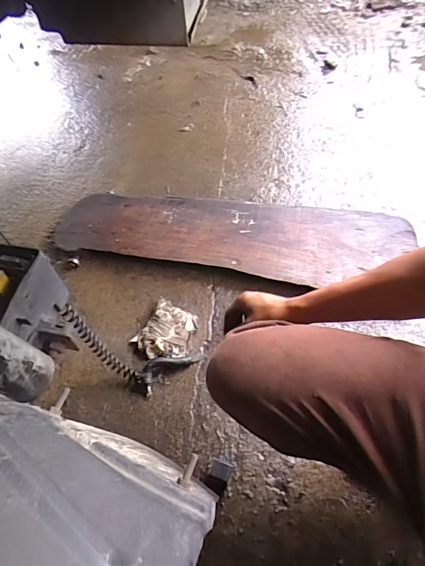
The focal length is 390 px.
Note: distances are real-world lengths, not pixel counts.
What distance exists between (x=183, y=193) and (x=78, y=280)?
426 mm

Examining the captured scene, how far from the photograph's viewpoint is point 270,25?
6.524 ft

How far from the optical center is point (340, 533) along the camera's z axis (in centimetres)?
66.7

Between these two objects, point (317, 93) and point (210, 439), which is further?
point (317, 93)

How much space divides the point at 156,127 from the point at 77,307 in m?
0.826

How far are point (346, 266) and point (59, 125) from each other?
4.137 ft

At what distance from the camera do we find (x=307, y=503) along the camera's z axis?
27.30 inches

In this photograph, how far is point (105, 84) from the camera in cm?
175.8

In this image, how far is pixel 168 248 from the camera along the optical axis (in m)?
1.011

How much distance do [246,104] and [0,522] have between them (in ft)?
5.210

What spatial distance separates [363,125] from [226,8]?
1.322m

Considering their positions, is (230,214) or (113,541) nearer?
(113,541)

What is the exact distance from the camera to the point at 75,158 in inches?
54.50

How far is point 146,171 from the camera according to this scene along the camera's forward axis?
1.288m

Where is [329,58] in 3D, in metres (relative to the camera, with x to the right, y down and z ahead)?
(0.512, -0.984, 1.686)

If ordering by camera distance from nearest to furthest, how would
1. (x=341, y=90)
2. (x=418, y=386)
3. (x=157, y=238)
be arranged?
(x=418, y=386) → (x=157, y=238) → (x=341, y=90)

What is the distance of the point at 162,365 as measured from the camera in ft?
2.731

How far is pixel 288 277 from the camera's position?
0.928 metres

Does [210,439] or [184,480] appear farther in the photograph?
[210,439]

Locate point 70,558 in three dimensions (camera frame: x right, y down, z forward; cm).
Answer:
(-6.2, 12.1, 17.6)

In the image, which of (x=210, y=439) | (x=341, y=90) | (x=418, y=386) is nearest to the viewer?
(x=418, y=386)

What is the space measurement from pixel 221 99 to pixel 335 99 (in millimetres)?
445

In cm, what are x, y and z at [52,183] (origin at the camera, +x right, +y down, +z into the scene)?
(-53.9, -33.7, 129.8)
